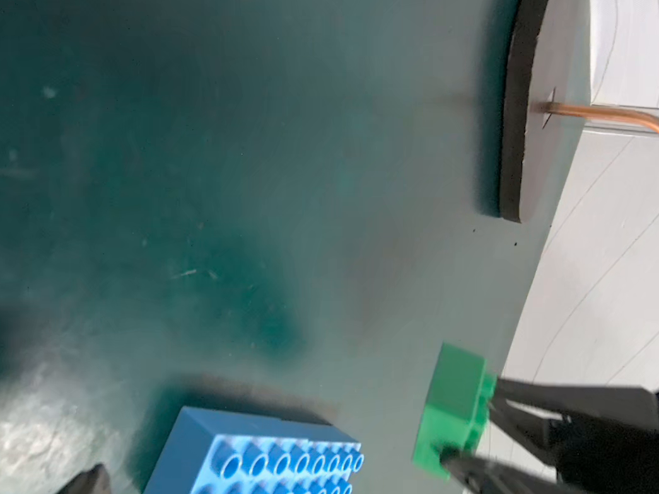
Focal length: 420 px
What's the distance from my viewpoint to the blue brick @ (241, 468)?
0.146 meters

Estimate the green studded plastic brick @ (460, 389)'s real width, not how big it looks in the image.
0.027 meters

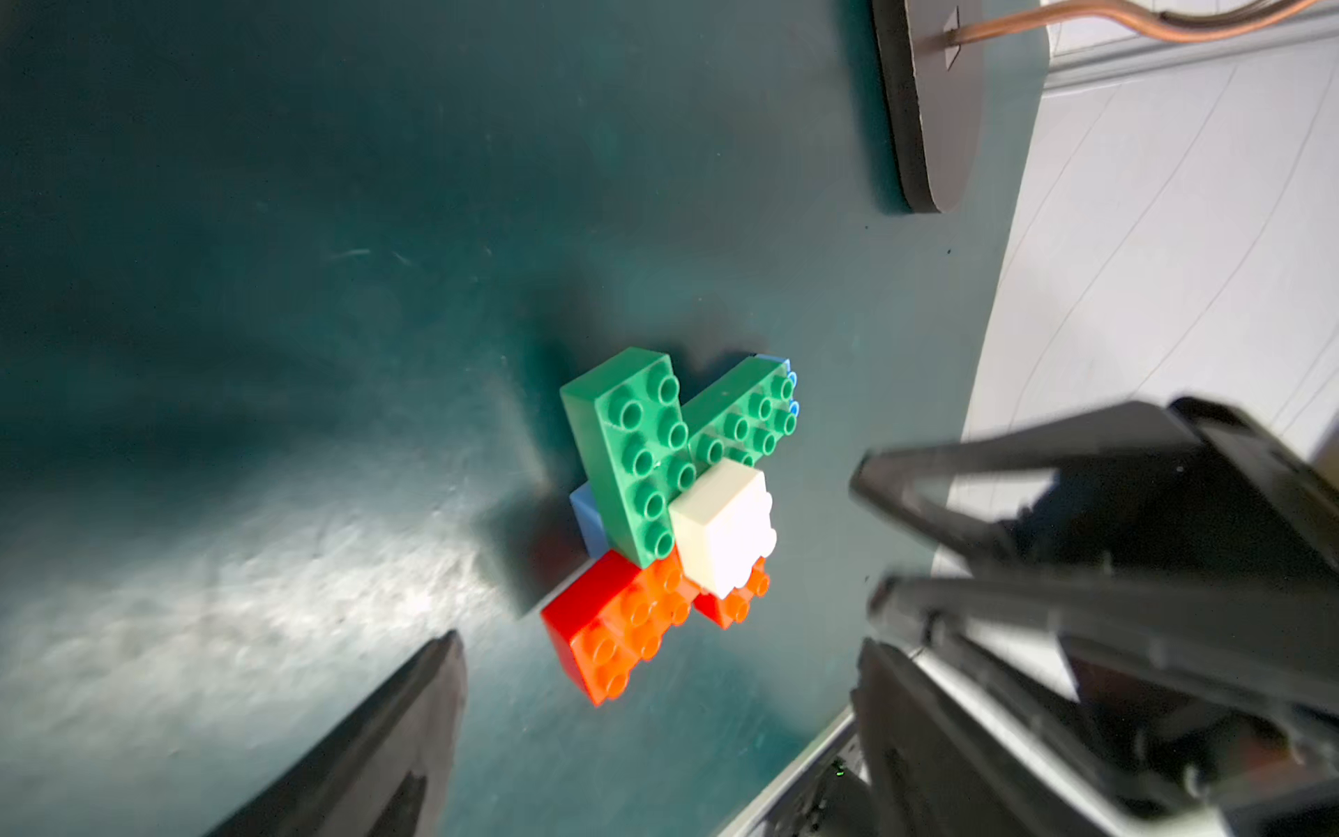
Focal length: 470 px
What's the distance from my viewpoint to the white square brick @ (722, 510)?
0.149 meters

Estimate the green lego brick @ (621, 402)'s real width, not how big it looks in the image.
0.033 meters

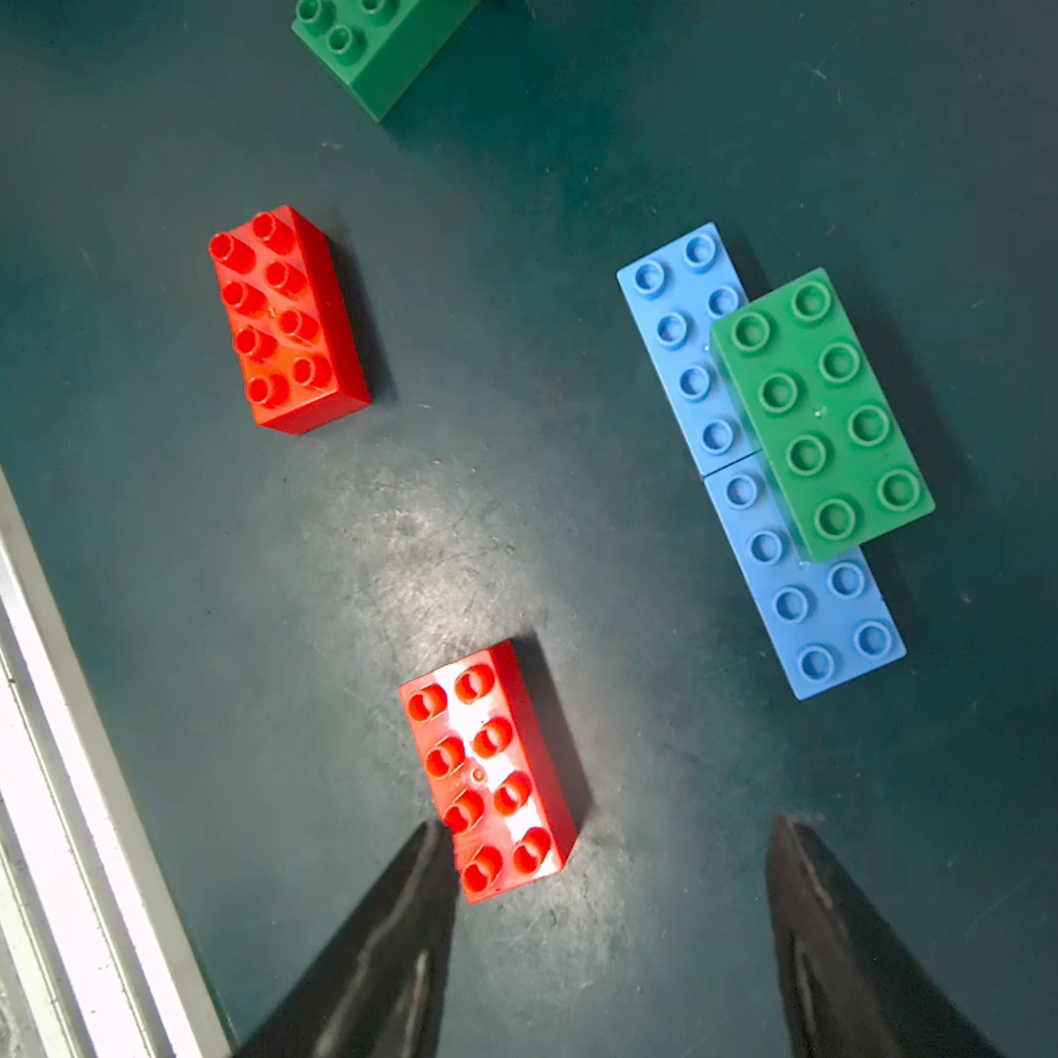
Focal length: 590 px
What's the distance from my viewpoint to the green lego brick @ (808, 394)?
0.156 meters

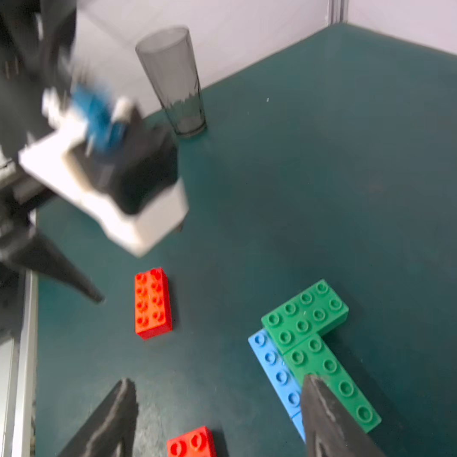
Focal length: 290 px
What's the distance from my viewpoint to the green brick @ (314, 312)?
0.244 meters

